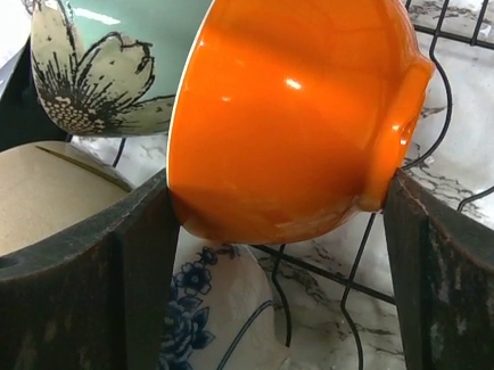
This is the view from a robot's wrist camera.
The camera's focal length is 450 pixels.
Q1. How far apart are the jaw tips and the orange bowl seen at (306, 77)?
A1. 4.8 centimetres.

